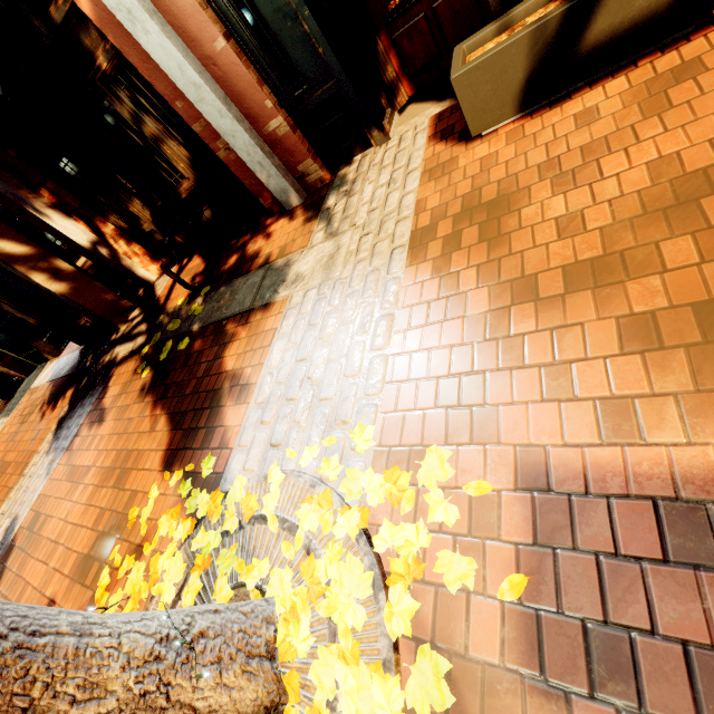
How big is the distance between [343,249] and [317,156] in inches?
69.9

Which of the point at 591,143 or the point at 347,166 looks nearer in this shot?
the point at 591,143

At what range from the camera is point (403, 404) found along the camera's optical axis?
6.69 feet

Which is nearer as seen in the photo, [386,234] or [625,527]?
[625,527]

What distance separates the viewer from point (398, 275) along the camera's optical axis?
8.68 feet

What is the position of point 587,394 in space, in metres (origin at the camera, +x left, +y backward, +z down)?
(-0.98, -1.52, 0.16)

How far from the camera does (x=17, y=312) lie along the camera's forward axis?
268 inches

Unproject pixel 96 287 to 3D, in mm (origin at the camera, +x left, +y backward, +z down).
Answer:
(4561, -6250, -1221)

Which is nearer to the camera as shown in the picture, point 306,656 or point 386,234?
point 306,656

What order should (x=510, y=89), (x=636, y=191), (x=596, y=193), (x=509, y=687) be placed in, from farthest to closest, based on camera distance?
(x=510, y=89) → (x=596, y=193) → (x=636, y=191) → (x=509, y=687)

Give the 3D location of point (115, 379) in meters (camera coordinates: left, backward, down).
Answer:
(3.55, -5.25, 0.34)

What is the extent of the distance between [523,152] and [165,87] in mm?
3795

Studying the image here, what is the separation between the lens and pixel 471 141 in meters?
3.07

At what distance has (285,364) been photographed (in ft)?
9.50

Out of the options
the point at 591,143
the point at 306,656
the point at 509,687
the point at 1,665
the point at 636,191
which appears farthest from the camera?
the point at 591,143

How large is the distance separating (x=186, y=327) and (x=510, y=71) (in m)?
4.21

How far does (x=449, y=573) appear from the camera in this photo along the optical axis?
1.44 m

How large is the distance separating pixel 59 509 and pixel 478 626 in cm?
471

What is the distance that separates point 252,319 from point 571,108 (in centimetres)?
317

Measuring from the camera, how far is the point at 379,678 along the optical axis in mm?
1388

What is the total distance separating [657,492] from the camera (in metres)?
1.23

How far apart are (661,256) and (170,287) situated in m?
6.45

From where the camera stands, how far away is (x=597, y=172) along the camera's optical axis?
6.95 ft
